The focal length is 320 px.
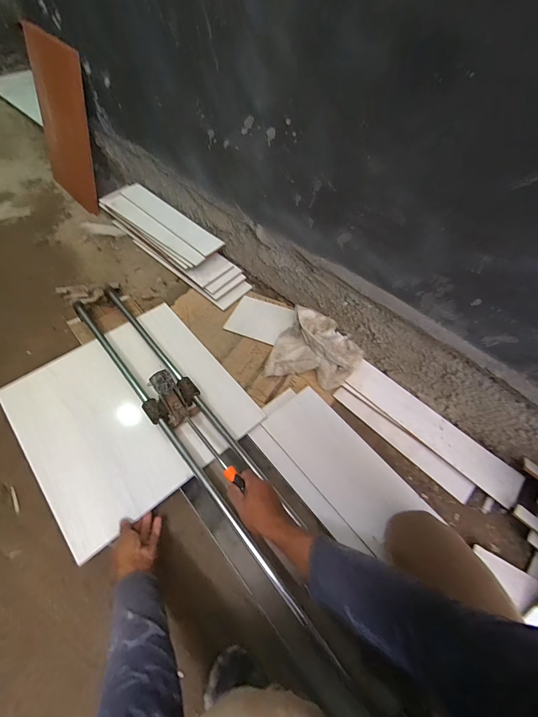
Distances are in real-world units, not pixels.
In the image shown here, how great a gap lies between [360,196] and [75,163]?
1.255 metres

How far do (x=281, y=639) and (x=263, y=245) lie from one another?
3.109ft

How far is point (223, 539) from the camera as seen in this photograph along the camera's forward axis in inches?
27.45

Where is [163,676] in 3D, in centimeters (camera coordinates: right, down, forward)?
(-13.0, 39.0, 39.2)

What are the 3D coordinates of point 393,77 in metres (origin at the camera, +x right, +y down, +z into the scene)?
(0.188, -0.425, 0.482)

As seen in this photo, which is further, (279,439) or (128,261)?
(128,261)

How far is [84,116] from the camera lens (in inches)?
45.95

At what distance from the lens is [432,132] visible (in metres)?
0.482

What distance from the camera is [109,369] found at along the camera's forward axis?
0.840m

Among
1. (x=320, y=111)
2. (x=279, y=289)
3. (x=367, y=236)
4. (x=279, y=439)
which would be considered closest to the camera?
(x=320, y=111)

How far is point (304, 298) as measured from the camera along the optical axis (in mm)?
997

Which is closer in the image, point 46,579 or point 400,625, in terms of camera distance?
point 400,625

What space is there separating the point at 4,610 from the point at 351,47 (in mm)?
1215

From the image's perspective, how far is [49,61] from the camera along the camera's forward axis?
43.51 inches

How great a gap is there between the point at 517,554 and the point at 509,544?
2.3 centimetres

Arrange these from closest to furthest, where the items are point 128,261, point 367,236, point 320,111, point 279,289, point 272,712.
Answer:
1. point 272,712
2. point 320,111
3. point 367,236
4. point 279,289
5. point 128,261

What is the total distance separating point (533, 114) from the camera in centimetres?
40.8

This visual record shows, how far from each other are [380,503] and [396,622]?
1.276ft

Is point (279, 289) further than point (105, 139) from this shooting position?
No

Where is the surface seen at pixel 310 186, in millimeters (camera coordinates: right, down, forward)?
(91, -375, 697)

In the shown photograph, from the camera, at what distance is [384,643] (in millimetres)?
391

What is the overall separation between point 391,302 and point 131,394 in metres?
0.672

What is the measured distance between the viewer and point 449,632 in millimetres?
361
